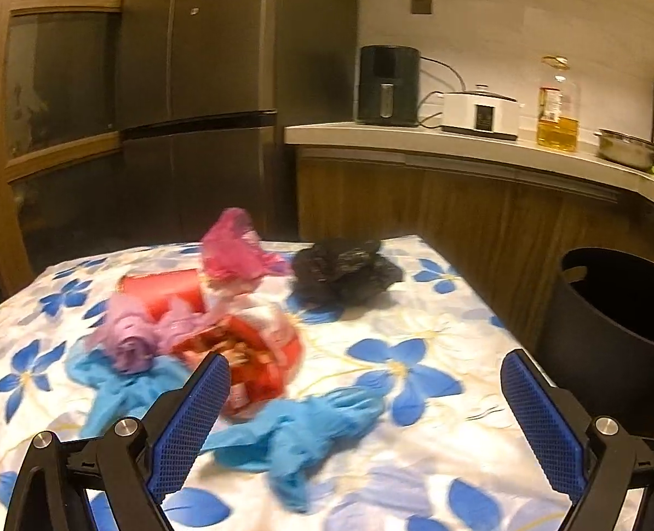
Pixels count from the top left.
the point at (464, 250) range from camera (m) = 0.867
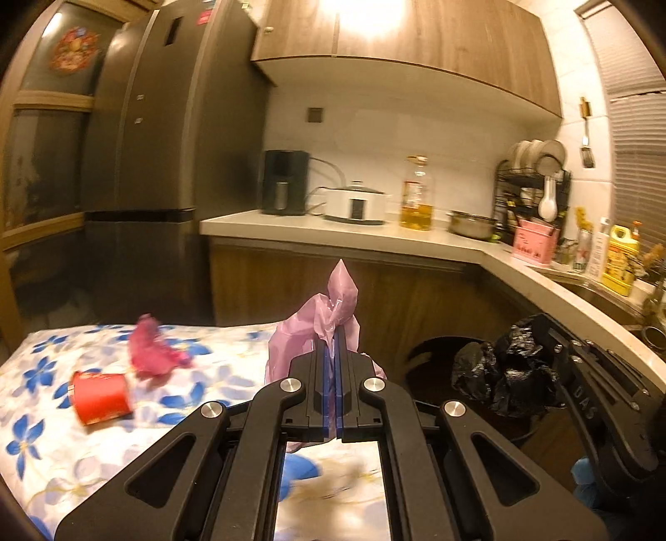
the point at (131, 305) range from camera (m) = 0.841
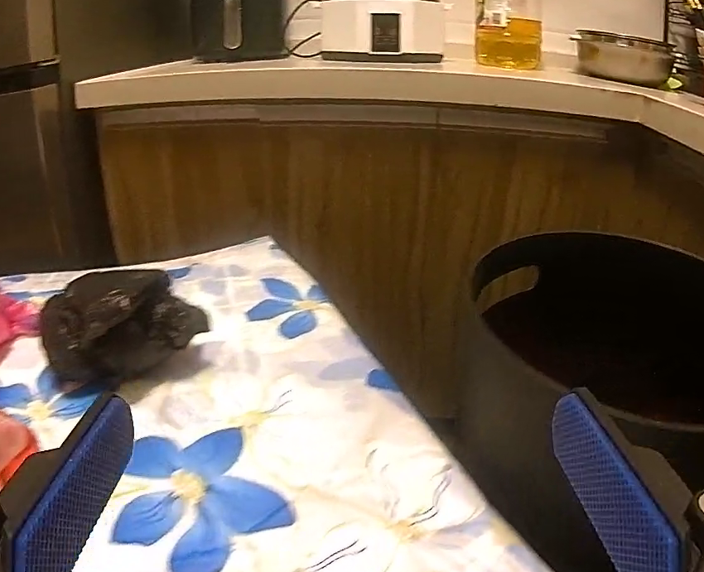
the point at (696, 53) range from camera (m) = 1.029
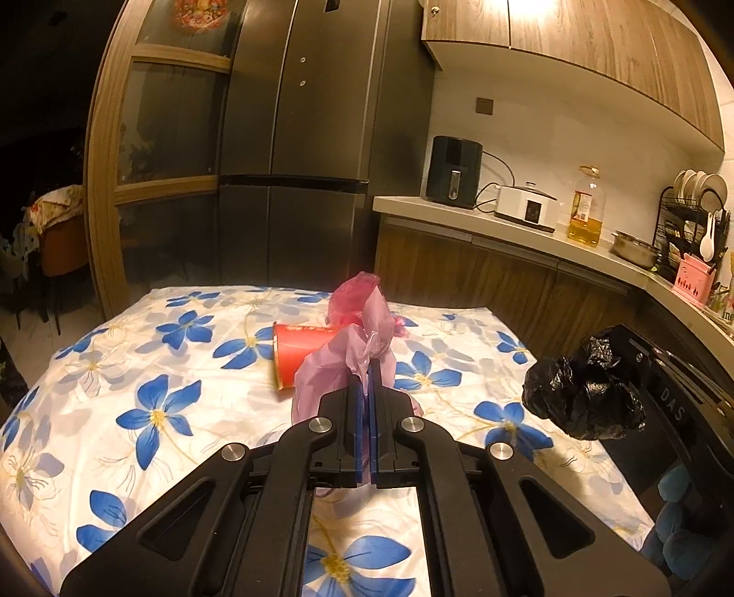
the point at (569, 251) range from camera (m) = 0.686
